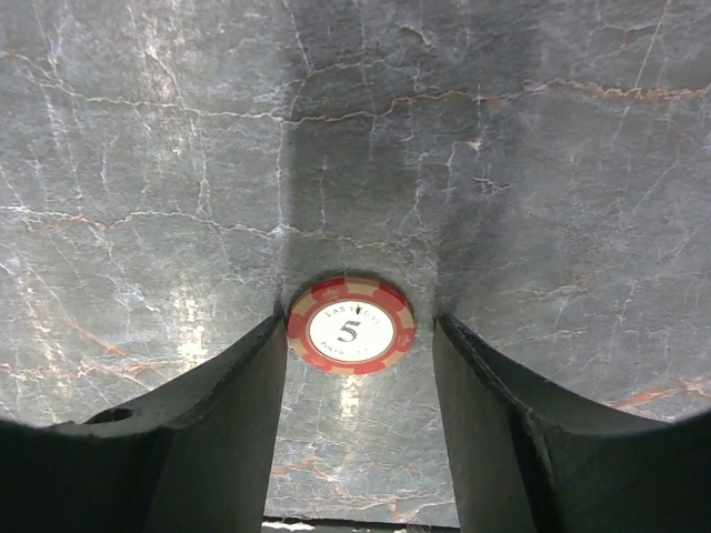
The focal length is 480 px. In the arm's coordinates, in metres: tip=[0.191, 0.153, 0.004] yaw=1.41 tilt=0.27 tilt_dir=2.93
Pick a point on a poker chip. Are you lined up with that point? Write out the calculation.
Poker chip: pixel (350, 321)
Where the gripper would land: (358, 322)
Gap right in the image ≈ -0.002 m
Gap up in the image ≈ 0.003 m
Image right, in the arm's axes = (cos(yaw), sin(yaw)) = (cos(1.41), sin(1.41)) = (0.160, 0.987)
Image up, in the arm's axes = (-sin(yaw), cos(yaw)) = (-0.987, 0.160)
Move = gap right · image right + gap up · image up = -0.002 · (0.160, 0.987) + 0.003 · (-0.987, 0.160) = (-0.003, -0.001) m
New position = tip + move = (0.191, 0.153) + (-0.003, -0.001) = (0.188, 0.152) m
Length of the move = √((-0.003)² + (-0.001)²) = 0.003 m
Lined up (within 0.02 m)? 0.003 < 0.02, so yes
